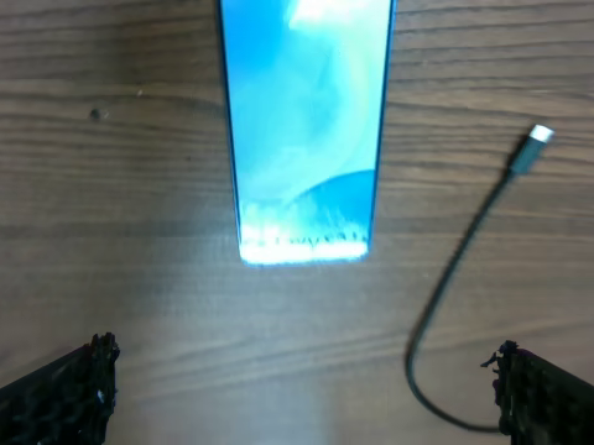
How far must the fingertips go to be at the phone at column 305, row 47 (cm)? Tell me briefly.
13.7 cm.
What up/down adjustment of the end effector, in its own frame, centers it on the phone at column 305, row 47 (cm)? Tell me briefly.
Go 6.4 cm up.
